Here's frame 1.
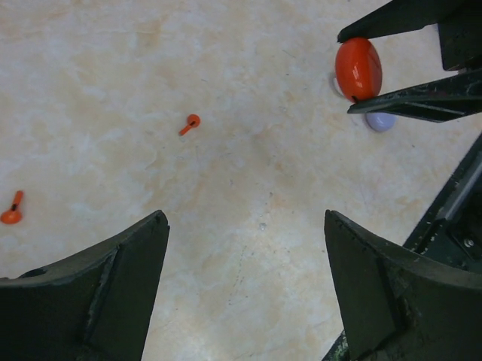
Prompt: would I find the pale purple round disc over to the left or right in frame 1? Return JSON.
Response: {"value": "right"}

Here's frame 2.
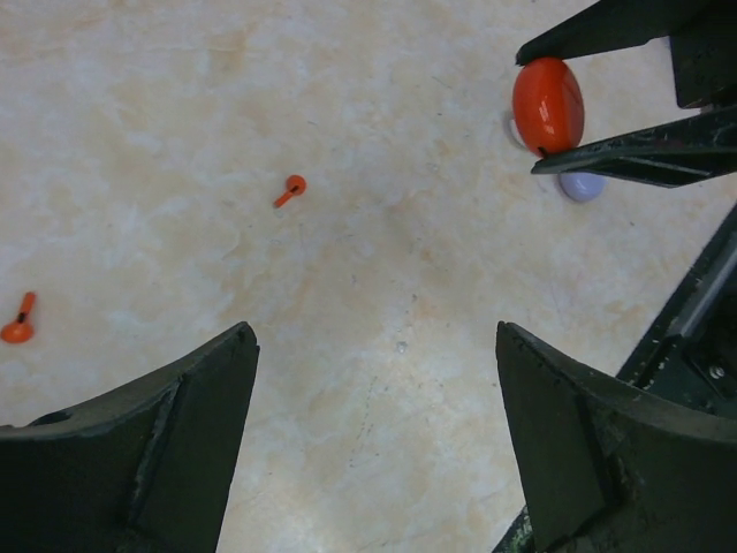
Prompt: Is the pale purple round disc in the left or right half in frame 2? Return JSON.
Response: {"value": "right"}

